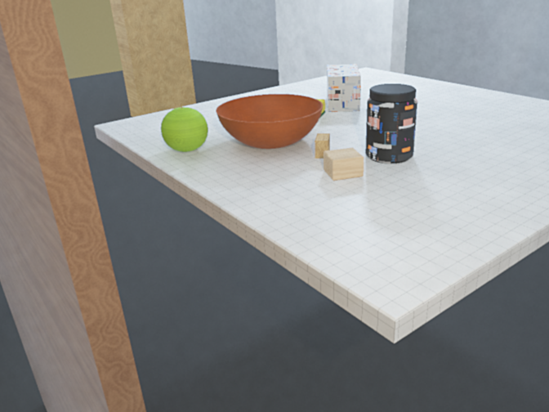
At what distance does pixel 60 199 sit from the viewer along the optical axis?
0.23 m

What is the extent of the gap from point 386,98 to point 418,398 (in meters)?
0.79

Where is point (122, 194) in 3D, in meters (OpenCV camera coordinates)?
(-0.713, -0.056, 2.378)

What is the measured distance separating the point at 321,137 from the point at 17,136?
0.64 metres

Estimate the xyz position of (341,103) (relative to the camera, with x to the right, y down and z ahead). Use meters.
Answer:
(0.146, -0.224, 1.088)

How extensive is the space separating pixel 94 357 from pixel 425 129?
823 millimetres

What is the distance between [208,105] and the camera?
1195 millimetres

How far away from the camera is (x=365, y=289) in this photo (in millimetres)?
510

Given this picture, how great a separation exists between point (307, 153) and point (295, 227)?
26.9cm

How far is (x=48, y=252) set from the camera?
0.29 m

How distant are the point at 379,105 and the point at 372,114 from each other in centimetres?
2.0

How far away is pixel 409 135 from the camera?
2.593 ft

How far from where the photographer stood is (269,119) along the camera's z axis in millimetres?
996

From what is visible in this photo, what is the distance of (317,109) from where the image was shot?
0.94m

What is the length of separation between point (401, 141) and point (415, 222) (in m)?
0.20

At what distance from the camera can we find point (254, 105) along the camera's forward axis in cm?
99.6

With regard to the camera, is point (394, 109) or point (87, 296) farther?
point (394, 109)

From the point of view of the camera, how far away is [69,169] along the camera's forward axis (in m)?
0.23

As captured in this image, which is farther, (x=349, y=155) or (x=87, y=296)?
(x=349, y=155)

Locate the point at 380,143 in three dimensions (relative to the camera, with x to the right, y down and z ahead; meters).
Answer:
(0.170, -0.100, 0.796)
